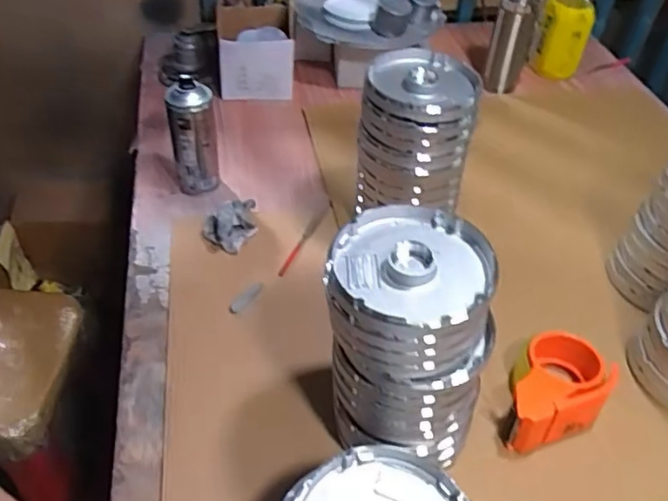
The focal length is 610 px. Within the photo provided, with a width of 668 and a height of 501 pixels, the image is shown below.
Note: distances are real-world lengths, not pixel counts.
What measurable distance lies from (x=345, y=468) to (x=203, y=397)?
0.784 feet

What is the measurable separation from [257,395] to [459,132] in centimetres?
36.8

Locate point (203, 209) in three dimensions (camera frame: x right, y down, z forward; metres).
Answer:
(-0.187, -0.059, 0.871)

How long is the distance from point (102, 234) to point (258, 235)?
0.639m

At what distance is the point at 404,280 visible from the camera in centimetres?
49.6

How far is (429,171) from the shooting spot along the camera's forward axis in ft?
2.316

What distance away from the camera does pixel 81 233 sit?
4.328 feet

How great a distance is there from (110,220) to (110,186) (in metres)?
0.075

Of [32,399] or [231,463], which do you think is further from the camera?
[32,399]

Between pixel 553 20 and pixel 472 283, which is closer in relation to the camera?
pixel 472 283

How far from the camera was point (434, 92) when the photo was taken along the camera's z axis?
0.699 meters

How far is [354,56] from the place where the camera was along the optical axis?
1066 millimetres

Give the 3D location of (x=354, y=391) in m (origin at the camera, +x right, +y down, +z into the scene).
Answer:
(0.019, 0.129, 0.564)

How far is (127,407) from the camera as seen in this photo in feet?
2.130

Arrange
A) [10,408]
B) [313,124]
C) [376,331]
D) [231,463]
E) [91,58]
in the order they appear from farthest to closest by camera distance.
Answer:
[91,58] → [313,124] → [10,408] → [231,463] → [376,331]

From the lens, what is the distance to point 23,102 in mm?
1281

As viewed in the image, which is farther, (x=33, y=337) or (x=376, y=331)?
(x=33, y=337)

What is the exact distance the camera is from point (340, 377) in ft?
1.863

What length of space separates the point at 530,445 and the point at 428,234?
0.846ft

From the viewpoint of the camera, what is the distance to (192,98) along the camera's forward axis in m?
0.790

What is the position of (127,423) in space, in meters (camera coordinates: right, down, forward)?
(-0.215, 0.180, 0.640)

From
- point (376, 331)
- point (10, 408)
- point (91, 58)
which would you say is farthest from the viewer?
point (91, 58)

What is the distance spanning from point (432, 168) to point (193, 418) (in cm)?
38.4
